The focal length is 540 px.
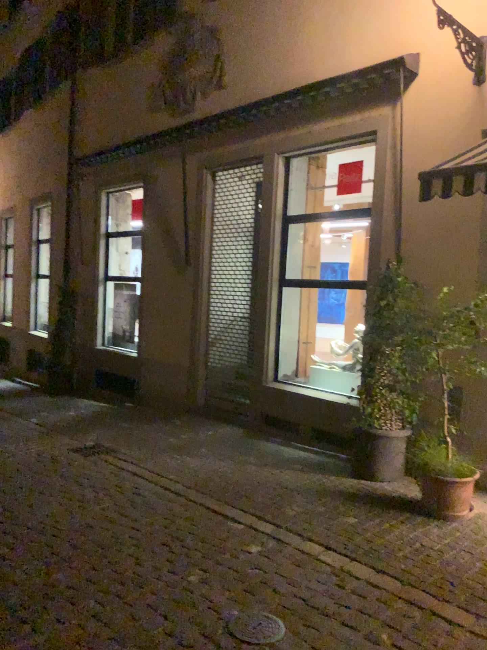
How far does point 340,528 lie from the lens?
4.16 m

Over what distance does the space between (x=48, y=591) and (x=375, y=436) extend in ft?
9.18

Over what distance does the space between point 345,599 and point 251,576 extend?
59 cm

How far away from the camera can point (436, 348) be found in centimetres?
444

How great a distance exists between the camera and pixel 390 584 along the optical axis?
338 cm

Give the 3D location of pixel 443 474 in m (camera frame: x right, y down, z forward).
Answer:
(1.56, 1.22, 4.20)

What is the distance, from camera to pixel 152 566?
3488 mm

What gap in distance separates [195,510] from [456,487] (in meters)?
2.10

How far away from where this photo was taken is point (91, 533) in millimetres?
3928

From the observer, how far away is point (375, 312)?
4.70 metres

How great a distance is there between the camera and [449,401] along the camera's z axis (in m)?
4.53

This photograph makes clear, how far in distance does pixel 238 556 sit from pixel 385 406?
1.64 meters

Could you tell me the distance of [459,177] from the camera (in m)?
3.94

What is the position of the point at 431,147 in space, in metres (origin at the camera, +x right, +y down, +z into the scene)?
(1.46, -1.32, 4.19)

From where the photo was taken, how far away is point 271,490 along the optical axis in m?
4.86

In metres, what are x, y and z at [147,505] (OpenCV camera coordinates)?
(-0.79, 1.56, 4.52)
